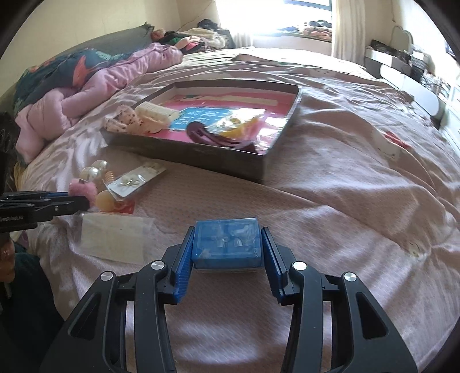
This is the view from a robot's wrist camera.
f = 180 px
the blue box depth estimate (inches) = 4
